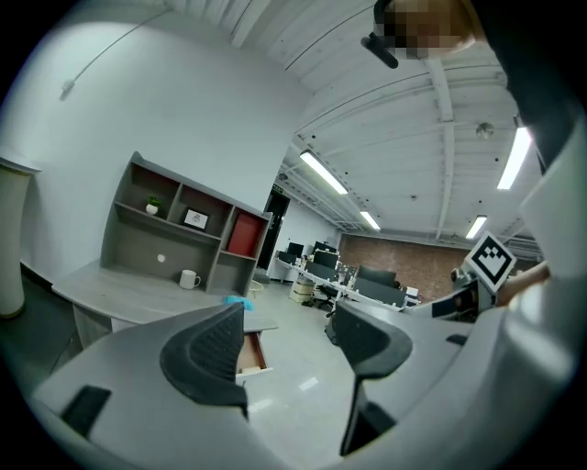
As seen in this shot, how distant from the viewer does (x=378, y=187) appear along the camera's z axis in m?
2.697

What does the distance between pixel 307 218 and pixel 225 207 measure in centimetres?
434.0

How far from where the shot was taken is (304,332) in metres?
1.842

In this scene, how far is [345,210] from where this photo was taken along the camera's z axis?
443.9 cm

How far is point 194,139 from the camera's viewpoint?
66.7cm

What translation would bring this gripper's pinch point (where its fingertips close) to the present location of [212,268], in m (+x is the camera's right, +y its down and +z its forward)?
(-0.485, 0.147, 0.621)

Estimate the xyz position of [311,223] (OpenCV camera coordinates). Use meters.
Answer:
(0.672, -0.415, 5.188)

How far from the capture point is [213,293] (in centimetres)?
75.8

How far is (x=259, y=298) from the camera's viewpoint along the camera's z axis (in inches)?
104.49

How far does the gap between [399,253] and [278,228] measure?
174.53 inches

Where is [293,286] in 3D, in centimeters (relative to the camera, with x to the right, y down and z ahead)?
(0.7, 131.9, 333.5)

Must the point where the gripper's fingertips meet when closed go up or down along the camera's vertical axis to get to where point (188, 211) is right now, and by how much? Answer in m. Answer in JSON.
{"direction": "up", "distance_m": 0.191}

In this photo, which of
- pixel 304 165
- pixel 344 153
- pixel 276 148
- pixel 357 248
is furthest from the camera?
pixel 357 248

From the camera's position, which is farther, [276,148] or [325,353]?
[325,353]

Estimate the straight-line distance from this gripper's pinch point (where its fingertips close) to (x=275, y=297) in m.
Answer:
3.262

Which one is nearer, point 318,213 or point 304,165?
point 304,165

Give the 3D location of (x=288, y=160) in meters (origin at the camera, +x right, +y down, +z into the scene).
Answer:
(-0.110, -1.565, 2.698)

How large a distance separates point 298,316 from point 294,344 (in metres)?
0.917

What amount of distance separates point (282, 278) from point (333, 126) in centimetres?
436.8

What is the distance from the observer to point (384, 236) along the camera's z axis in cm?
471.1

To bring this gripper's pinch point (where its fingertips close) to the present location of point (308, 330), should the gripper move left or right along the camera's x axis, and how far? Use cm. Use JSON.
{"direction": "right", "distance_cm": 23.3}

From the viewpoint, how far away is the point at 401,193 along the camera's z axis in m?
2.529

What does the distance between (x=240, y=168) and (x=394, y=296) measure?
8.044 ft

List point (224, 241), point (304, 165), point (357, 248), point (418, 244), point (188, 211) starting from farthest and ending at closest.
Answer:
point (357, 248)
point (418, 244)
point (304, 165)
point (224, 241)
point (188, 211)

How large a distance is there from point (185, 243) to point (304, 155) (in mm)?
1868

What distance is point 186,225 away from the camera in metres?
0.696

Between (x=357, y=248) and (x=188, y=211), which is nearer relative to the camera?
(x=188, y=211)
